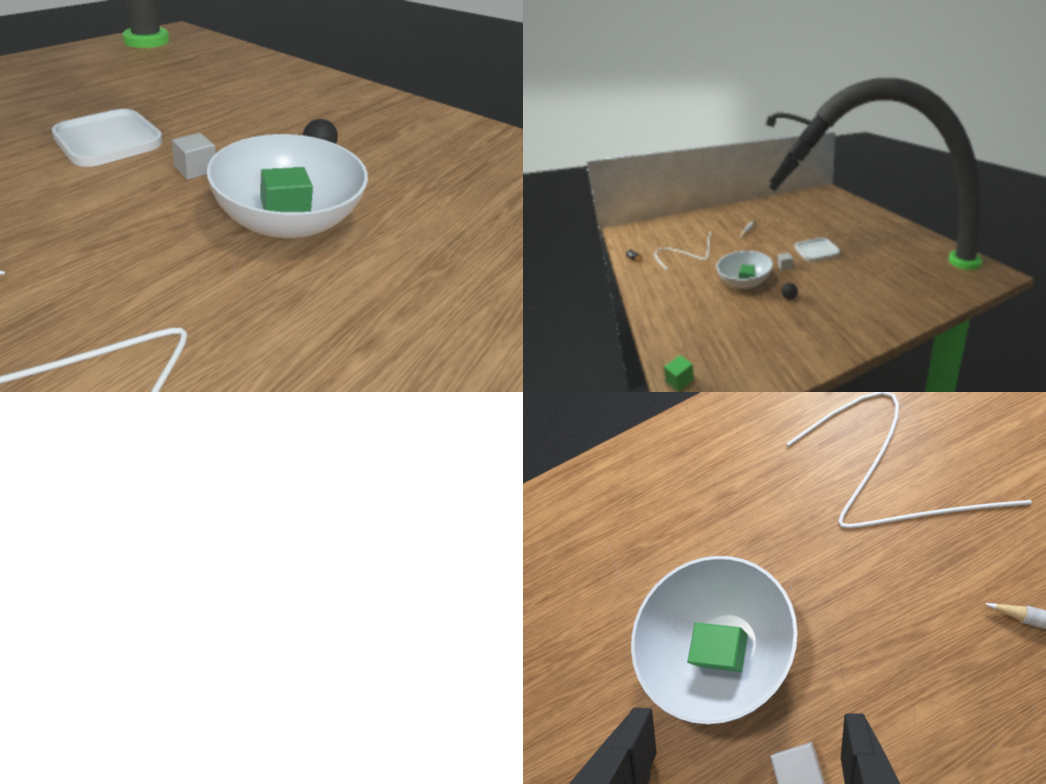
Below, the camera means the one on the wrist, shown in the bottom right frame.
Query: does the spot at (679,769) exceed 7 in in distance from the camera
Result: Yes.
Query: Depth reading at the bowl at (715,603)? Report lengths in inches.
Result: 16.7 in.
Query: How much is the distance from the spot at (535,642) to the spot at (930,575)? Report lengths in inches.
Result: 16.5 in.
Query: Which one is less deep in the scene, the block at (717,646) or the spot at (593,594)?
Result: The block at (717,646).
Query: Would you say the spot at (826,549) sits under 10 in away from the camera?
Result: No.
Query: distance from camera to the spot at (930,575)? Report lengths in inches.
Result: 16.4 in.
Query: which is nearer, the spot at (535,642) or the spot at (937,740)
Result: The spot at (937,740).
